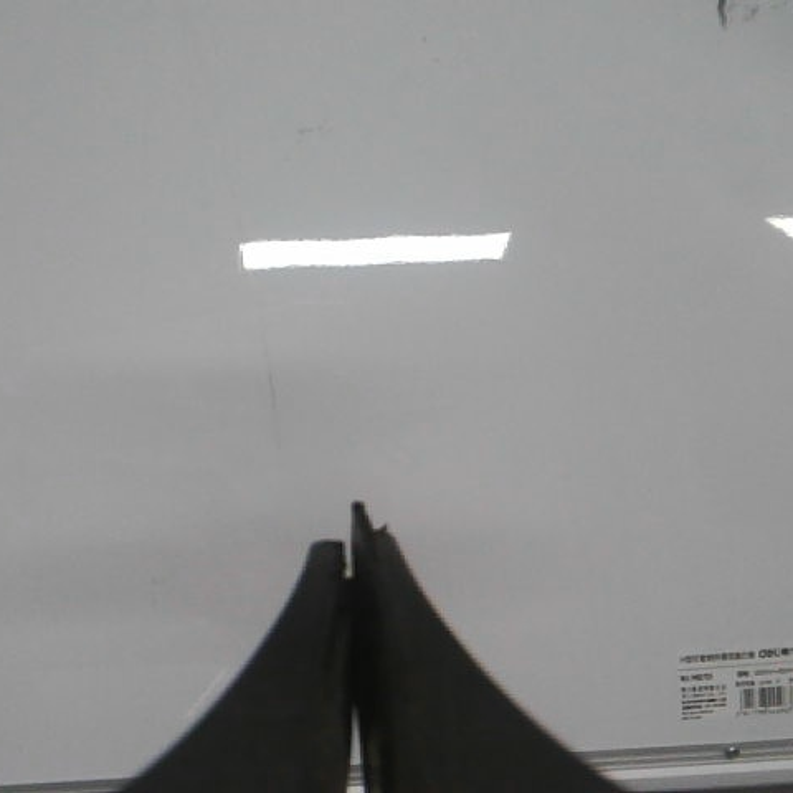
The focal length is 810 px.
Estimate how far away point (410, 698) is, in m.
0.074
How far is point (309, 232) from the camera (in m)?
0.303
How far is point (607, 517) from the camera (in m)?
0.317
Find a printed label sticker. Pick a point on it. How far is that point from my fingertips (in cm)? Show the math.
Where the fingertips would meet: pixel (362, 600), depth ≈ 11.7 cm
Printed label sticker: pixel (752, 683), depth ≈ 32.5 cm
Ahead = object depth − fingertip depth = 32.5 − 11.7 = 20.8 cm
Right of the fingertips ≈ 16.0 cm
Down from the fingertips ≈ 8.9 cm
Distance = √(ahead² + right² + down²) = √(20.8² + 16.0² + 8.9²) = 27.7 cm
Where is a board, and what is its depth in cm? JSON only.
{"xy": [65, 412], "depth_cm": 30.7}
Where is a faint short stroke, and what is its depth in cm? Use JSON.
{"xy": [268, 380], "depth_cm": 30.8}
